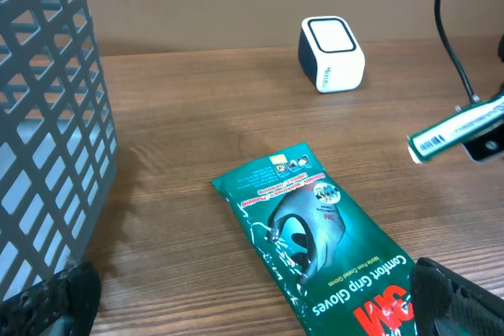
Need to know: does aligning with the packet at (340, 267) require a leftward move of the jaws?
No.

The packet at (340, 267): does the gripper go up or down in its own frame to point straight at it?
Down.

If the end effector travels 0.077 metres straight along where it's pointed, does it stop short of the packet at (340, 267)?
Yes.

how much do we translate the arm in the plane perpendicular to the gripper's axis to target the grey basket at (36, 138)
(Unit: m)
Left: 0.141 metres, up: 0.005 metres.

